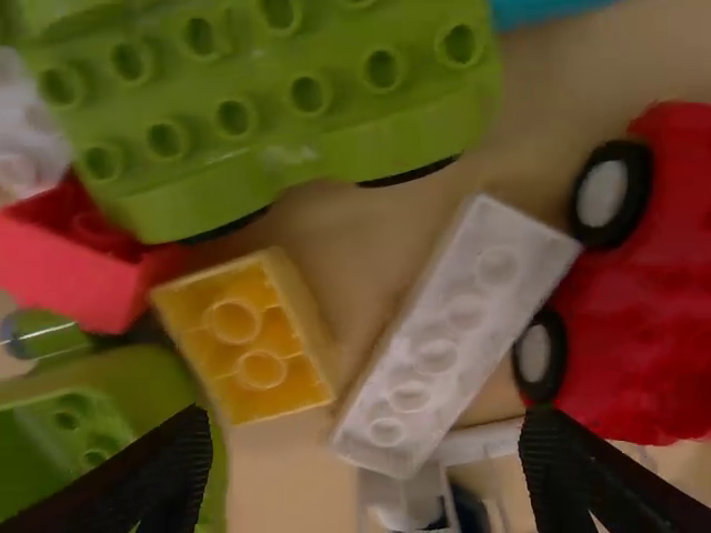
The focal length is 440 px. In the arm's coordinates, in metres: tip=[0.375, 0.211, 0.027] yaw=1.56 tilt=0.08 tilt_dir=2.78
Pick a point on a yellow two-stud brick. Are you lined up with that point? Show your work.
Yellow two-stud brick: pixel (247, 334)
Going straight down, the gripper lands at: (362, 319)
Offset right in the picture ≈ -0.031 m
Offset up in the picture ≈ 0.008 m, after correcting for the viewing angle (in raw pixels, the point is below the landing spot)
Picture right, in the arm's axes = (cos(yaw), sin(yaw)) = (cos(1.56), sin(1.56)) = (0.011, 1.000)
Picture up, in the arm's axes = (-sin(yaw), cos(yaw)) = (-1.000, 0.011)
Move = offset right × picture right + offset up × picture up = -0.031 × (0.011, 1.000) + 0.008 × (-1.000, 0.011) = (-0.008, -0.031) m
New position = tip + move = (0.375, 0.211) + (-0.008, -0.031) = (0.367, 0.180) m
Distance to move = √((-0.008)² + (-0.031)²) = 0.032 m
Lined up (within 0.02 m)? 0.032 ≥ 0.02, so no
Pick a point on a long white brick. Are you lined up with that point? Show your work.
Long white brick: pixel (450, 334)
Going straight down, the gripper lands at: (362, 319)
Offset right in the picture ≈ 0.026 m
Offset up in the picture ≈ 0.002 m
Picture right, in the arm's axes = (cos(yaw), sin(yaw)) = (cos(1.56), sin(1.56)) = (0.011, 1.000)
Picture up, in the arm's axes = (-sin(yaw), cos(yaw)) = (-1.000, 0.011)
Move = offset right × picture right + offset up × picture up = 0.026 × (0.011, 1.000) + 0.002 × (-1.000, 0.011) = (-0.002, 0.026) m
New position = tip + move = (0.375, 0.211) + (-0.002, 0.026) = (0.373, 0.237) m
Distance to move = √((-0.002)² + 0.026²) = 0.026 m
Lined up (within 0.02 m)? 0.026 ≥ 0.02, so no
